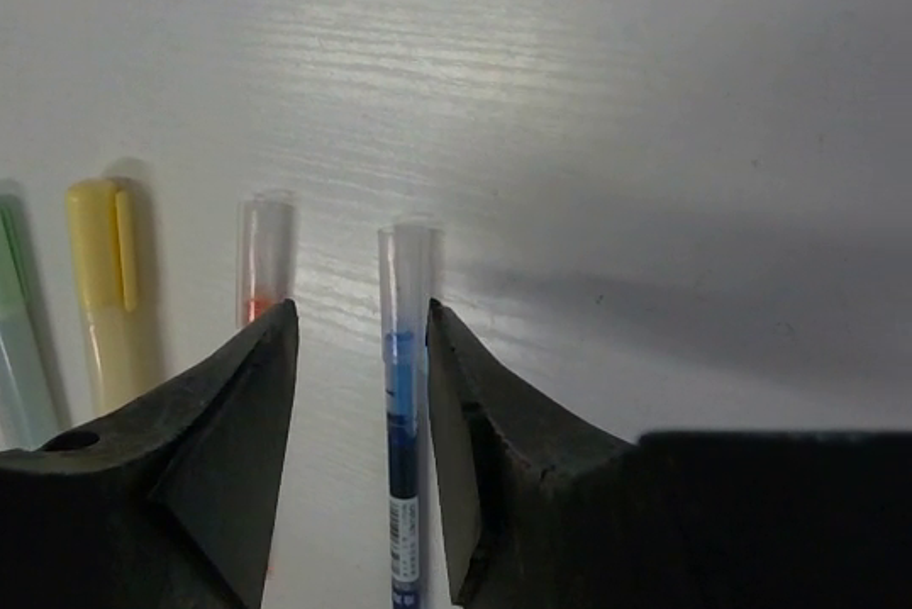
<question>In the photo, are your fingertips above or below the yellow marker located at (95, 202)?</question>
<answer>below</answer>
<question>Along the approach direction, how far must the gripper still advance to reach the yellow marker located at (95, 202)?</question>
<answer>6.2 cm</answer>
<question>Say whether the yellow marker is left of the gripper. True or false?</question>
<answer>true</answer>
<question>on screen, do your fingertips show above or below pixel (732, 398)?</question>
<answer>above</answer>
